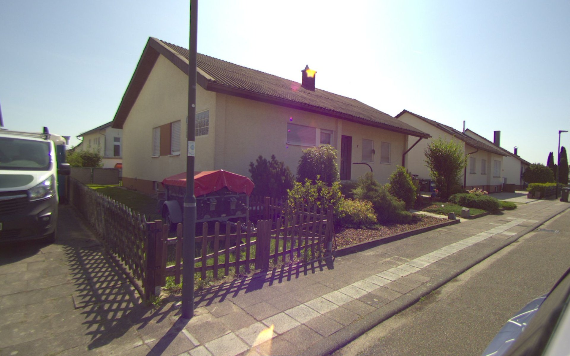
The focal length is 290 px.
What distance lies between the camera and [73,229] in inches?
249

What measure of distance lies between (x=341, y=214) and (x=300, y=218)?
101 centimetres

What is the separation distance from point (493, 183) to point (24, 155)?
3474 cm

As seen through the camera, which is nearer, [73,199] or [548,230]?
[548,230]

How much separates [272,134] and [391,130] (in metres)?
9.16

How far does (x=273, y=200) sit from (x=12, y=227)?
4.93 meters

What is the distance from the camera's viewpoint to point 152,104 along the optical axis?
1354 cm

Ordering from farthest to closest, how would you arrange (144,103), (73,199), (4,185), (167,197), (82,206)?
1. (144,103)
2. (73,199)
3. (82,206)
4. (167,197)
5. (4,185)

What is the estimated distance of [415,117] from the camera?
27117 mm

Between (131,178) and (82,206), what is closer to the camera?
(82,206)

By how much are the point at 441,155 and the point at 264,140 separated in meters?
10.8

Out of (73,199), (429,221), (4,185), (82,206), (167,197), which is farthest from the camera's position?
(73,199)

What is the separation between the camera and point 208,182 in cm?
549

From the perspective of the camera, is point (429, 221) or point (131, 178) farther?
point (131, 178)

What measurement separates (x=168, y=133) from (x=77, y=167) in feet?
38.3

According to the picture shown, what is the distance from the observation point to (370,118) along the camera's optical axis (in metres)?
13.3

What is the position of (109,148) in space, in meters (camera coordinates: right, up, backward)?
(-24.68, 3.64, -42.24)

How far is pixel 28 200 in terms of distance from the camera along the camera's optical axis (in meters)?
4.66

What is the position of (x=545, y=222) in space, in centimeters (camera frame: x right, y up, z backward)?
(895, -157, -998)

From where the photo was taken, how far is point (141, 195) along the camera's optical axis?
39.8 ft

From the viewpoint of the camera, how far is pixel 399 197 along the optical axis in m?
9.37

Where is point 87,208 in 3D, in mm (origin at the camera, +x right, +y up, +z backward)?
(-5841, -968, -8880)

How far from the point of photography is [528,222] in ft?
31.7
